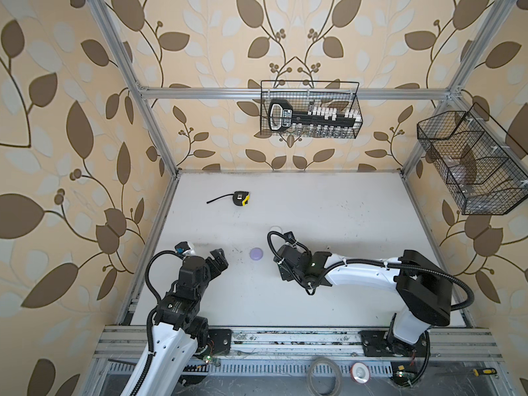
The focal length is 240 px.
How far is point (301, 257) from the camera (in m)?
0.667
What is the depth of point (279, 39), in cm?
81.0
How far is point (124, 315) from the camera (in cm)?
85.1
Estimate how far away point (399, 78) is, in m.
0.902
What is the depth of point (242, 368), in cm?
71.4
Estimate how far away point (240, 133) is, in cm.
108.9
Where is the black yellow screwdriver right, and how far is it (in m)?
(485, 371), 0.694 m
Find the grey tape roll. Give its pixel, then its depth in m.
(313, 365), 0.727 m
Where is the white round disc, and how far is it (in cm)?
(360, 372), 70.0 cm
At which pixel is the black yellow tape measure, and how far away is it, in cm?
(239, 198), 108.0 cm
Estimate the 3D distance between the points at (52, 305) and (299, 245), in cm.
65.6
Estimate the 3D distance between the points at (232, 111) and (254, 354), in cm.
88.1
